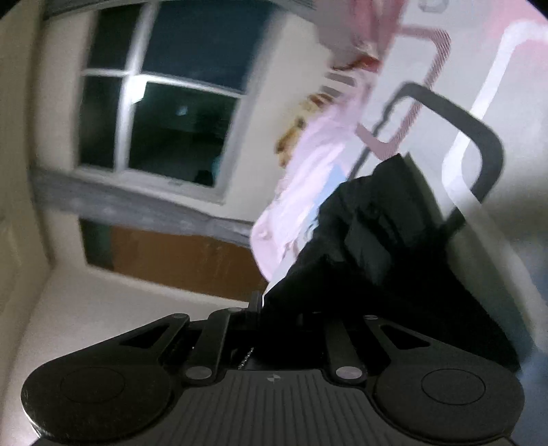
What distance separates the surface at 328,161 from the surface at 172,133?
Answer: Close to 57.6 in.
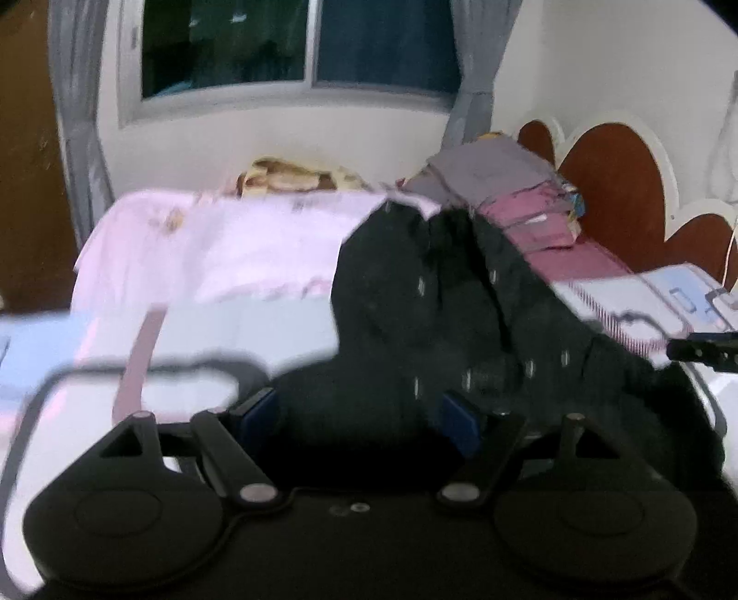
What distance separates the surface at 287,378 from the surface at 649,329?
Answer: Close to 19.6 in.
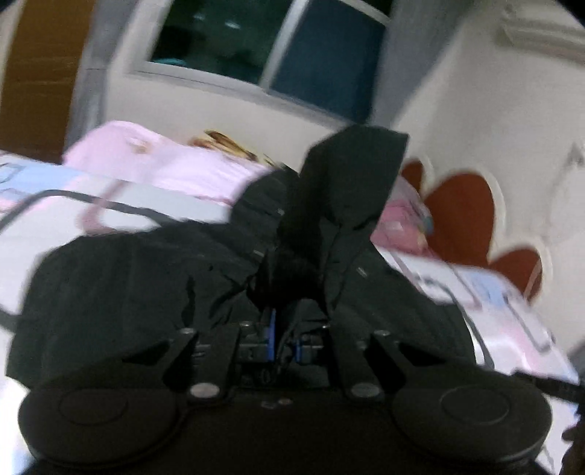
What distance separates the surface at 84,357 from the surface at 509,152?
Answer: Close to 68.4 in.
